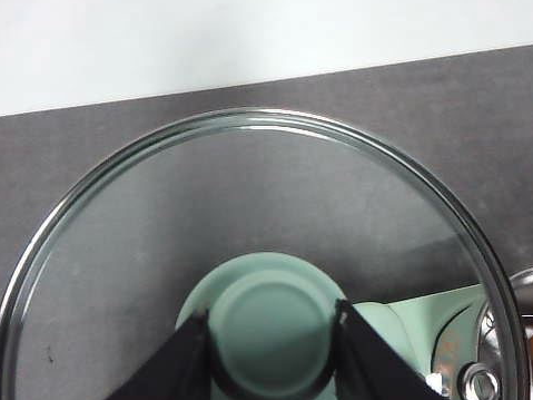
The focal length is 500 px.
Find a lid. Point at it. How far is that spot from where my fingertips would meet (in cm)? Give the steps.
Where the fingertips would meet: at (276, 321), depth ≈ 12.3 cm
Lid: at (220, 187), depth ≈ 53.2 cm
Ahead = object depth - fingertip depth = 53.2 - 12.3 = 40.9 cm
Right of the fingertips ≈ -5.5 cm
Down from the fingertips ≈ -4.2 cm
Total distance = sqrt(ahead^2 + right^2 + down^2) = sqrt(40.9^2 + (-5.5)^2 + (-4.2)^2) = 41.5 cm
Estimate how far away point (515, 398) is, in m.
0.145
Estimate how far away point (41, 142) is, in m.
0.574
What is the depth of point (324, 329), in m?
0.108
